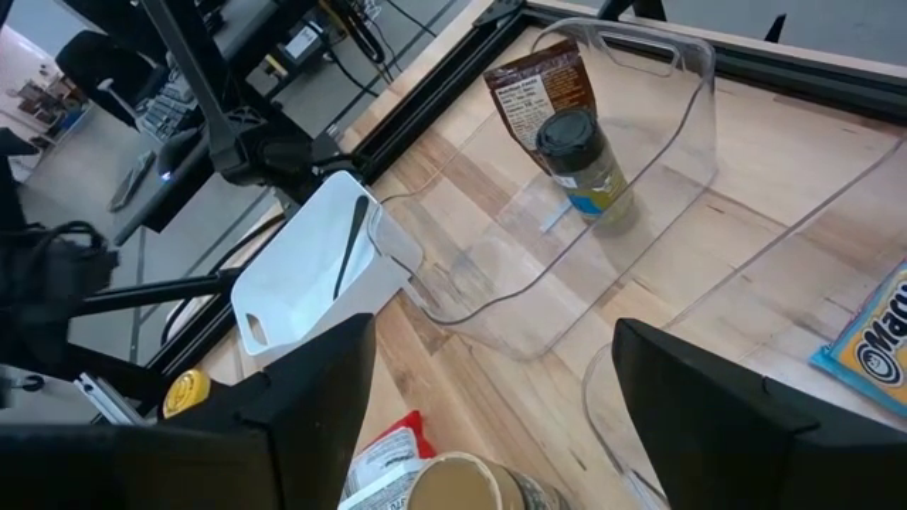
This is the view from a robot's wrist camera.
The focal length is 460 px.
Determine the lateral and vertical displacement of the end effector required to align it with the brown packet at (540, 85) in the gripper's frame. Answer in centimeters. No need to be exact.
In the gripper frame, pointing the fingers straight at the brown packet at (540, 85) calls for a shift of 6 cm to the right and 5 cm up.
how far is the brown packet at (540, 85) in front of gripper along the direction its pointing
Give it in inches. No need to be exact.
Still 12 in.
